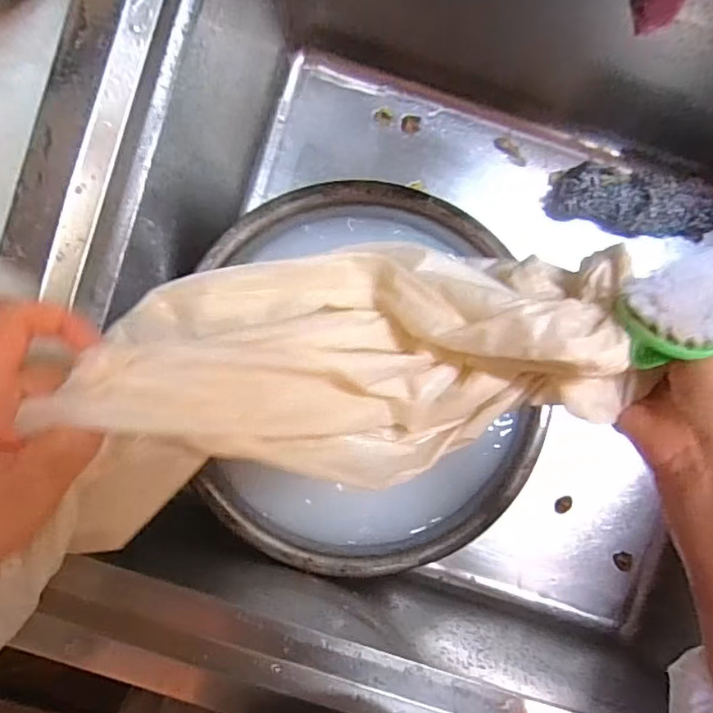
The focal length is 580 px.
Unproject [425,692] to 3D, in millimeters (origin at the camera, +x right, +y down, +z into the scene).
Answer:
(48, 230, 368)

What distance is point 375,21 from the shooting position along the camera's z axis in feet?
2.14

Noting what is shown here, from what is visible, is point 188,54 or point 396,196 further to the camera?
point 396,196

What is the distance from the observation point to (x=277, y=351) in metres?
0.30

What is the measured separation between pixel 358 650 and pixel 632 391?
24.1 centimetres

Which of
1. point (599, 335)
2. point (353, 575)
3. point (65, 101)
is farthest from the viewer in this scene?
point (353, 575)

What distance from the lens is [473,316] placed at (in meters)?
0.32

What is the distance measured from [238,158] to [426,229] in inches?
8.02

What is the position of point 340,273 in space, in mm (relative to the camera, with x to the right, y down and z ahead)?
(-9, -45, 349)

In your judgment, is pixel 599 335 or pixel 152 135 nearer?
pixel 599 335

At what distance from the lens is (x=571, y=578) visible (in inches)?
24.41

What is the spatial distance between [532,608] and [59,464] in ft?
1.80

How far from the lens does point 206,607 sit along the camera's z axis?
377 millimetres

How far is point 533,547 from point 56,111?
0.58 m

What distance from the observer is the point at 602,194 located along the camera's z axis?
0.63 metres

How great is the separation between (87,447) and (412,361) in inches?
7.07

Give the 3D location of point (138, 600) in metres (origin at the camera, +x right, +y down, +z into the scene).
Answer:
(-0.148, 0.167, 0.372)

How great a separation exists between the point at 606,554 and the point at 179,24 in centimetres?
61.8

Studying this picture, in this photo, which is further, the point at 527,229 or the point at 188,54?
the point at 527,229

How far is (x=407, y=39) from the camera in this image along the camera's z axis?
668mm

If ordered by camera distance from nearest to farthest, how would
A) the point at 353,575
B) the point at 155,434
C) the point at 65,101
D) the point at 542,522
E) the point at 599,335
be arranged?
the point at 155,434 → the point at 599,335 → the point at 65,101 → the point at 353,575 → the point at 542,522

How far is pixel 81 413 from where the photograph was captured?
238mm

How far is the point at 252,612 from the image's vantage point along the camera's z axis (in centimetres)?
37.6
